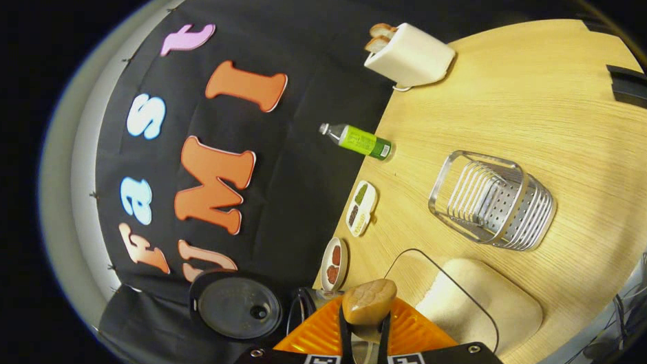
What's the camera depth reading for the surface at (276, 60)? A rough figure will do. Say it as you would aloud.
sixty-eight centimetres
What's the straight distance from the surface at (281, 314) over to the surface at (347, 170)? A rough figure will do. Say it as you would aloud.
sixty centimetres
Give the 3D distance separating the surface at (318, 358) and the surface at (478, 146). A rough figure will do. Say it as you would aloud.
thirty-five centimetres
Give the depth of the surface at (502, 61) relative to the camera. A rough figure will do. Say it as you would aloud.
twenty-two centimetres
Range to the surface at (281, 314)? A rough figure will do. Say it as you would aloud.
forty-four centimetres
